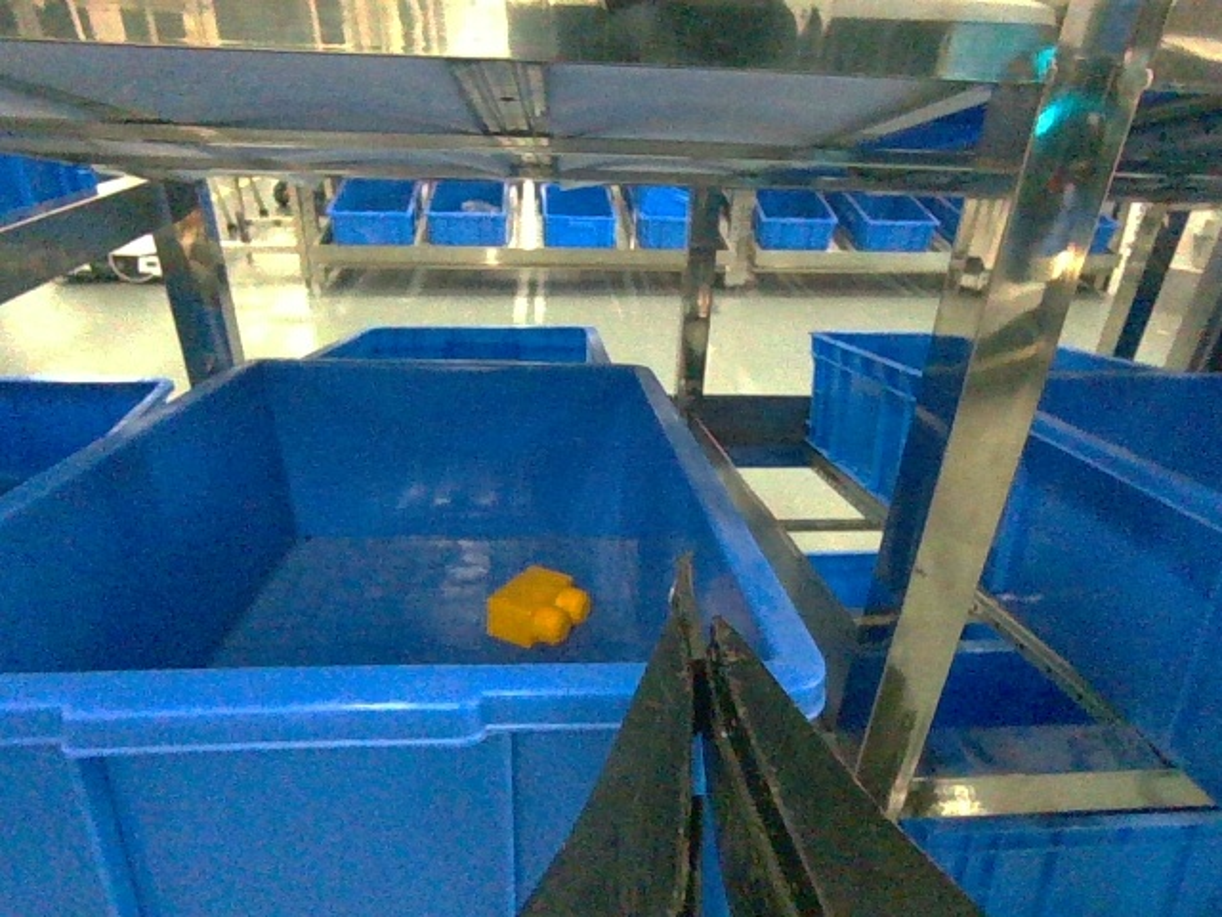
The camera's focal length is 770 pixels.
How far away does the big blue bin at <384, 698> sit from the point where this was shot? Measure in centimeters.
23.5
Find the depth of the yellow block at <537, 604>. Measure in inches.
21.9
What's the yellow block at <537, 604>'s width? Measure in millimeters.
66
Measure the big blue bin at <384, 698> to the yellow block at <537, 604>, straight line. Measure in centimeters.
32.2
